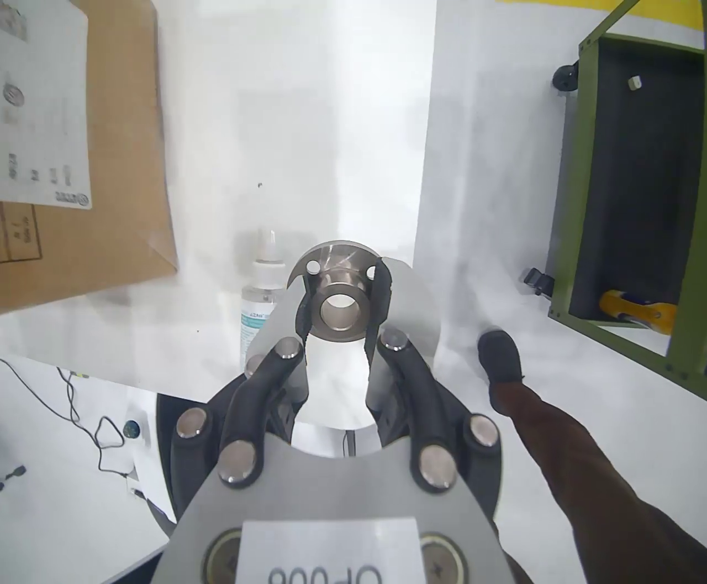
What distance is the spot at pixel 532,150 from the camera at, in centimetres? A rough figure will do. 69 cm.
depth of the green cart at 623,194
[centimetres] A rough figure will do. 58 cm.
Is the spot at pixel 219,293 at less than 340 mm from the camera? Yes.
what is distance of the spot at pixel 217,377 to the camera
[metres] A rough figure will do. 0.26 m.
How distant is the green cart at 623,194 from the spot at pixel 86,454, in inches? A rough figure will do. 86 in.
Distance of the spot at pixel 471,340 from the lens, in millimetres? 804 mm.
